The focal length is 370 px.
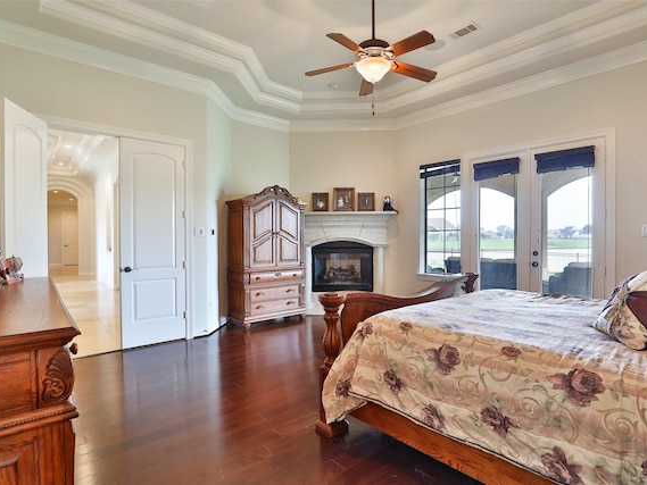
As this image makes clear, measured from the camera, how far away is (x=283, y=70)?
4.66m

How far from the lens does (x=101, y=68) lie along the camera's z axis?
12.5ft

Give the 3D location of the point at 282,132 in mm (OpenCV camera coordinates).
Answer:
(-651, -1767, 5891)

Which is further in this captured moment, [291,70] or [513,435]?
[291,70]

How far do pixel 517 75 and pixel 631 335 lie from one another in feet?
12.1

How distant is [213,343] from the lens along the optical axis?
4.25 m

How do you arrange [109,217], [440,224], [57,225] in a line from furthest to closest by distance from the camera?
1. [57,225]
2. [109,217]
3. [440,224]

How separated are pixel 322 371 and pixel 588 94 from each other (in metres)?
4.02

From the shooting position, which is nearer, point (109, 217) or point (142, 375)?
point (142, 375)

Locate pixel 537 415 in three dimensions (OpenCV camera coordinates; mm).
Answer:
(818, 660, 1379)

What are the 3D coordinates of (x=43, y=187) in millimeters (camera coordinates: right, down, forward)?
(-2473, -483, 3313)

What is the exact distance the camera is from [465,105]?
4872 mm

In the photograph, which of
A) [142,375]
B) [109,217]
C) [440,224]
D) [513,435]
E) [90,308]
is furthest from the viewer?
[109,217]

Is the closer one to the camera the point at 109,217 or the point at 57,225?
the point at 109,217

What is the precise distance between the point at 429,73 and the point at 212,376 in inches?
129

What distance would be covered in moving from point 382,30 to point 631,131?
270 cm

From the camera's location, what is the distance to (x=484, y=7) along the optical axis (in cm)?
336

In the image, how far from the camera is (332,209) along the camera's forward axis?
19.1 ft

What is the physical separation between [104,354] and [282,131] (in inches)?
155

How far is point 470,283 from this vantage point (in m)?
3.42

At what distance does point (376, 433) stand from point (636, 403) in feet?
4.75

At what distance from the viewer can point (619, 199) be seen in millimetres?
3673

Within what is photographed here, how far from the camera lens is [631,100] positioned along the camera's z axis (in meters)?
3.57
